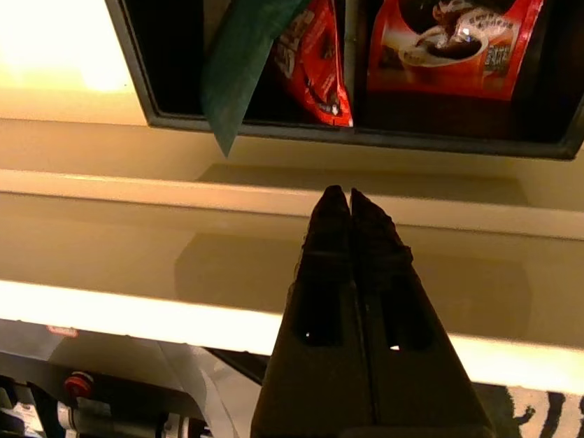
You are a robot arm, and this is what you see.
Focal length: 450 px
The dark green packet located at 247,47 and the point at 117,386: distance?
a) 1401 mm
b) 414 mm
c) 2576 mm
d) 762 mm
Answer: b
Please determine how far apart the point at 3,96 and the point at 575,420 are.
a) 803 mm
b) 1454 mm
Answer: a
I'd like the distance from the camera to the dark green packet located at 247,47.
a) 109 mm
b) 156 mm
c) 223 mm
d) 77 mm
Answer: b
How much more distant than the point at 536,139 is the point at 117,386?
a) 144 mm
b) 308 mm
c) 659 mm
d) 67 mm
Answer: b
